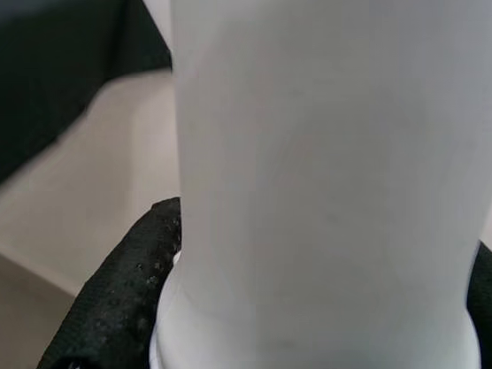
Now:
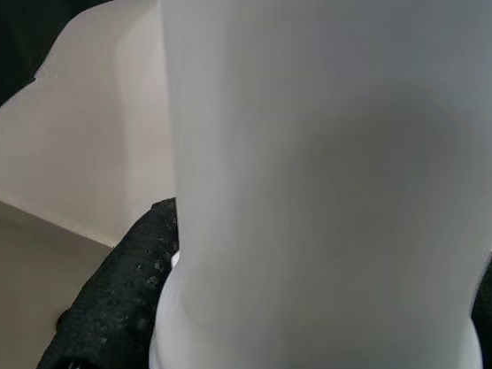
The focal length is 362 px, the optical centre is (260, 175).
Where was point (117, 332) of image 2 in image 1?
on the gripper
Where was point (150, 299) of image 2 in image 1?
on the gripper
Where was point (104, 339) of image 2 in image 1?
on the gripper
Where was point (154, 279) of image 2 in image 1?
on the gripper
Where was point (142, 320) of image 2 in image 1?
on the gripper
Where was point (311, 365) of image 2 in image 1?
out of view
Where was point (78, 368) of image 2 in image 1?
on the gripper
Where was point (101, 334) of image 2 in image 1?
on the gripper
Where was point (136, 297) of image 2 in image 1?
on the gripper
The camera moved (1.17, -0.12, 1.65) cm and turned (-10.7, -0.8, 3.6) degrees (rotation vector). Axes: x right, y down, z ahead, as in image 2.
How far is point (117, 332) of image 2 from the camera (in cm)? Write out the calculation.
Match in image 1: it moves with the camera, so can't triangulate
Depth by eye: about 5.8 cm
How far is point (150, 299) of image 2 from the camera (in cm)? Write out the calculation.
Match in image 1: it moves with the camera, so can't triangulate
Depth by eye: about 6.2 cm
